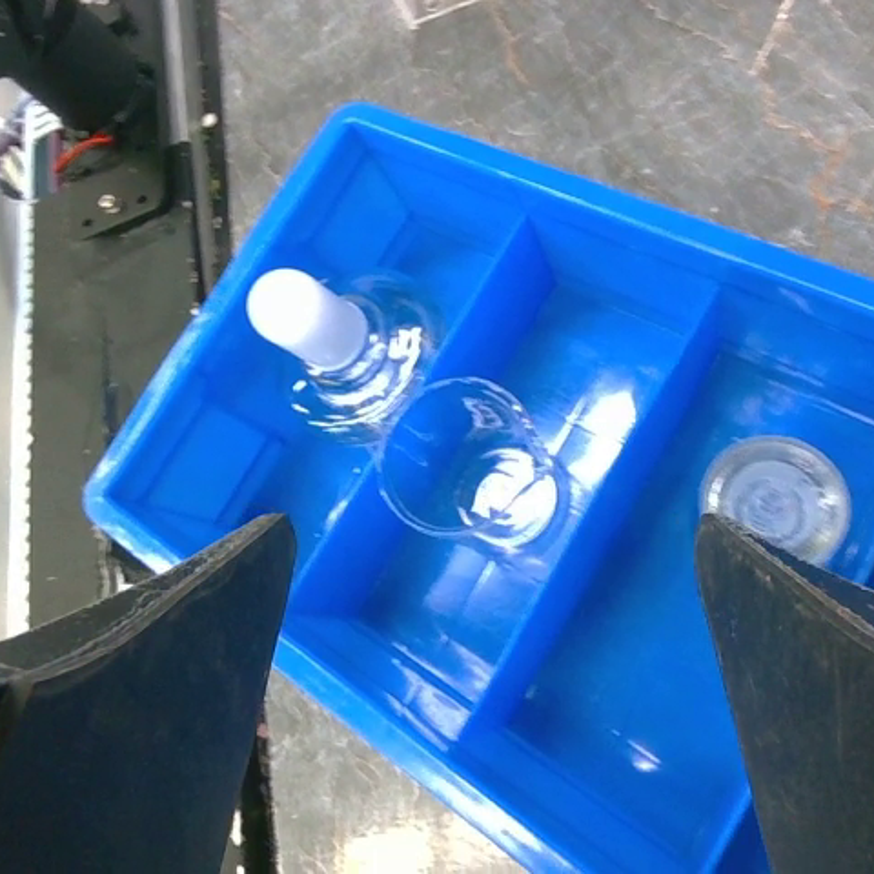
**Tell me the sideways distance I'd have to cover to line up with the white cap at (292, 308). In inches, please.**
2.7 inches left

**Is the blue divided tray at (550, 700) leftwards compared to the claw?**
no

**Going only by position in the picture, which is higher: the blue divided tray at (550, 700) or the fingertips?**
the fingertips

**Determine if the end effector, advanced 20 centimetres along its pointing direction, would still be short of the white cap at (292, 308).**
no

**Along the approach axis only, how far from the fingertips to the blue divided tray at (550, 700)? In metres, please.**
approx. 0.023 metres

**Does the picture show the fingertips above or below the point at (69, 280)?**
below

